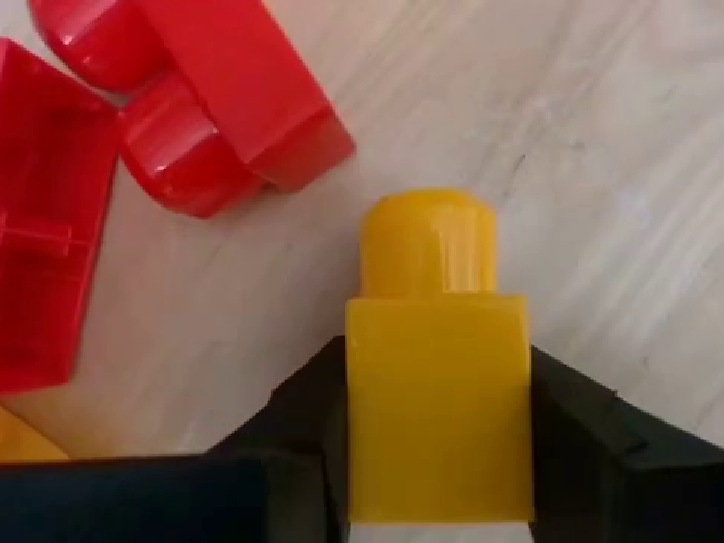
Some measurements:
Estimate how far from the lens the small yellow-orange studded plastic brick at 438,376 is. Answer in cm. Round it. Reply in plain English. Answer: The small yellow-orange studded plastic brick at 438,376 lies at roughly 8 cm from the camera.
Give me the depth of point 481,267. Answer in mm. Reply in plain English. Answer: Seen from the camera, point 481,267 lies at a depth of 88 mm.
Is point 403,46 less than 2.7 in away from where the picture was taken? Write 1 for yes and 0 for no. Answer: 0
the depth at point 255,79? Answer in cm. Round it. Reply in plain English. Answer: In camera coordinates, point 255,79 has a depth of 8 cm.
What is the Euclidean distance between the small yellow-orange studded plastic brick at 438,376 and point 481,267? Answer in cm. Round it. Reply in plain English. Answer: As the crow flies, the small yellow-orange studded plastic brick at 438,376 to point 481,267 is 2 cm.
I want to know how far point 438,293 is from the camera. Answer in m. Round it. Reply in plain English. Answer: Point 438,293 sits 0.08 m from the camera.
